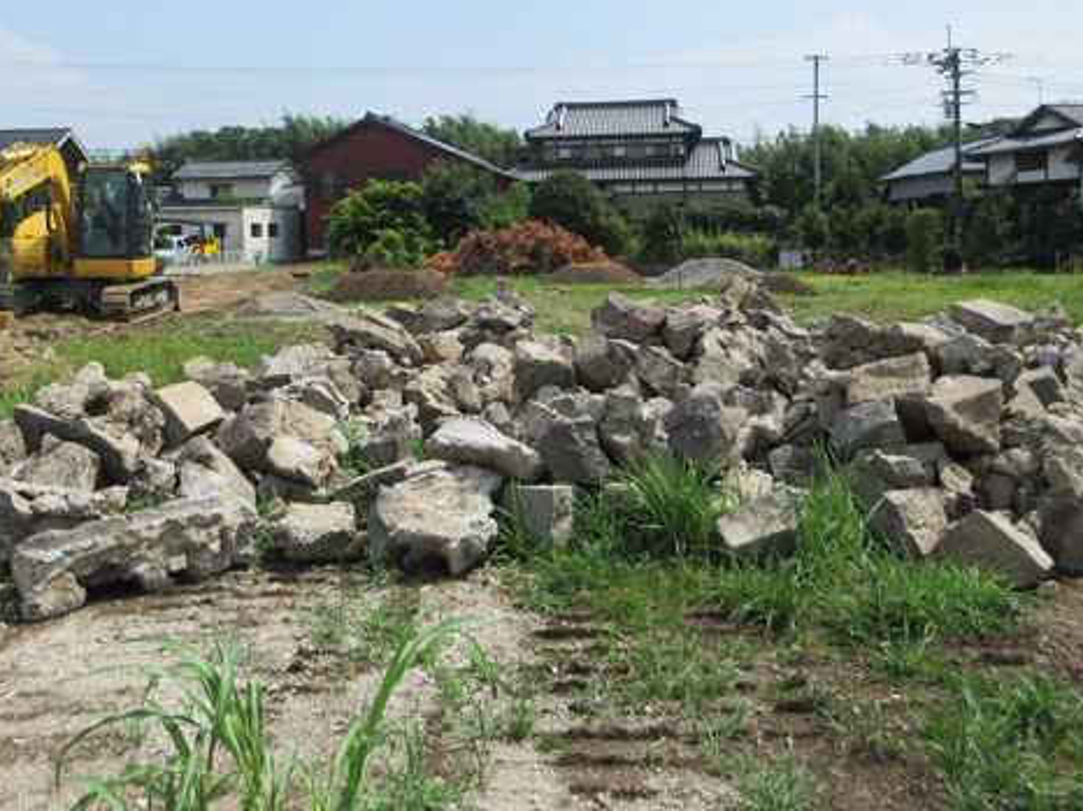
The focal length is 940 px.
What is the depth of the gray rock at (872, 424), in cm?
428.9
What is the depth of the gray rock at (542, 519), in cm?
397.3
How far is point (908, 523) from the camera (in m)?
3.729
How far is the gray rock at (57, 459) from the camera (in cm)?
428.9
